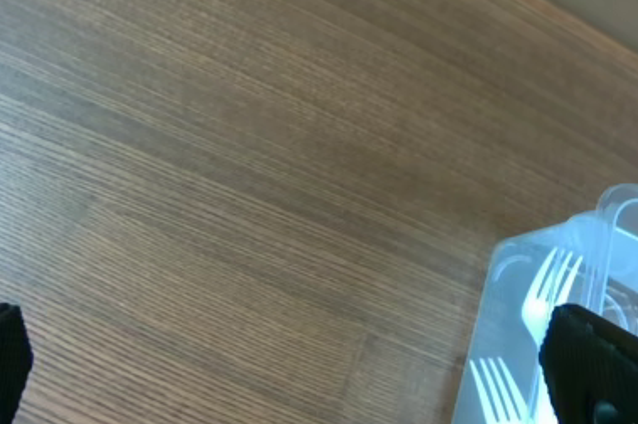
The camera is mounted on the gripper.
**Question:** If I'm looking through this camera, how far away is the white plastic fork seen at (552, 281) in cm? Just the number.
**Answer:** 34

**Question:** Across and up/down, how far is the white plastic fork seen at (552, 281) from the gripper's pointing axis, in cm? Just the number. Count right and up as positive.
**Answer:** (16, -16)

